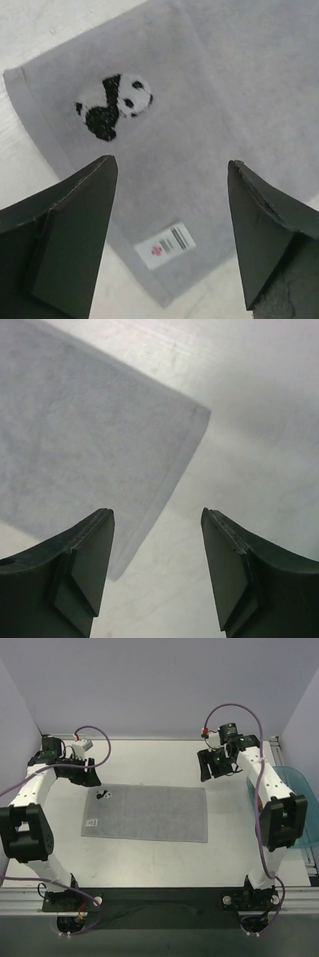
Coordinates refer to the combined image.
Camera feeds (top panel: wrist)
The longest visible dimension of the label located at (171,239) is 5.0 centimeters.
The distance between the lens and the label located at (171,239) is 29.6 centimeters.
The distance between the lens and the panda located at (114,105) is 26.6 centimeters.
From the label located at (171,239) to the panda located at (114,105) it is 13.4 centimeters.
